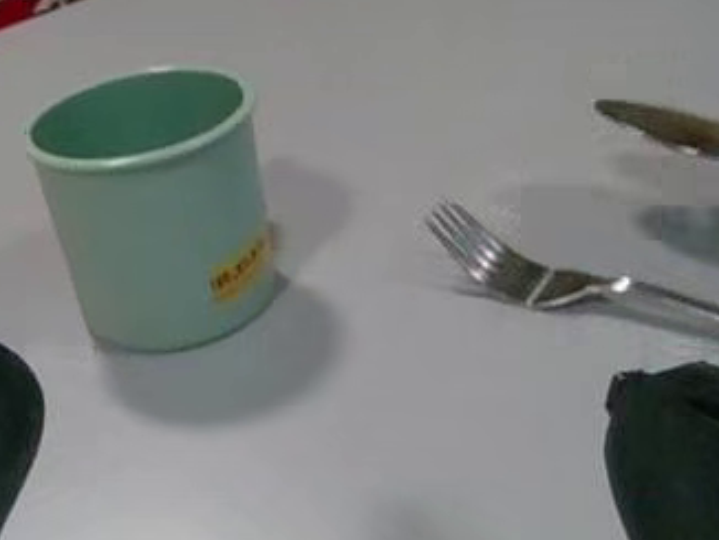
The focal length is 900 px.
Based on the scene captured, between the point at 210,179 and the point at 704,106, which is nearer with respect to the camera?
the point at 210,179

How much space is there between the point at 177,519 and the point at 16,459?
0.162m

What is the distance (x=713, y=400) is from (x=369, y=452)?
0.596ft

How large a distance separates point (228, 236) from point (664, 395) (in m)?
0.216

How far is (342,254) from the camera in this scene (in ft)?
1.143

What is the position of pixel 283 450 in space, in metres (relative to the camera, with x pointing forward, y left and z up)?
(0.263, 0.023, -0.054)

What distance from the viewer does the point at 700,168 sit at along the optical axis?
0.378m

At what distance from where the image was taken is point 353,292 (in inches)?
12.88

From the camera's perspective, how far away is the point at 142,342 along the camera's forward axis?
0.994ft

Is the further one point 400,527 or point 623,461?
point 400,527

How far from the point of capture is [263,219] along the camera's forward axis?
1.028ft

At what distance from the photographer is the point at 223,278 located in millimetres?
299

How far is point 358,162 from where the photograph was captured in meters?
0.410

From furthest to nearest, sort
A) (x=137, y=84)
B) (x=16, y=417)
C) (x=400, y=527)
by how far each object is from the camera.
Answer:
(x=137, y=84), (x=400, y=527), (x=16, y=417)

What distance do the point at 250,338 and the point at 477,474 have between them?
0.097m

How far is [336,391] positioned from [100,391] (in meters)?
0.079

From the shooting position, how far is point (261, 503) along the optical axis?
24.7cm

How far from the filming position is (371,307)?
319 mm

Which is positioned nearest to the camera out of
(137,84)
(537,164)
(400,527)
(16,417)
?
(16,417)

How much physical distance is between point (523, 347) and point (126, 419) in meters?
0.129

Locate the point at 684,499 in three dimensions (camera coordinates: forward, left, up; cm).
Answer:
(8.8, -3.0, -2.2)

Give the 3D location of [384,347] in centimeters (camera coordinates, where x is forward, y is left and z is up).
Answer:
(30.1, -0.8, -2.6)

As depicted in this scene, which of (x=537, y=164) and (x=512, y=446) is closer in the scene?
(x=512, y=446)
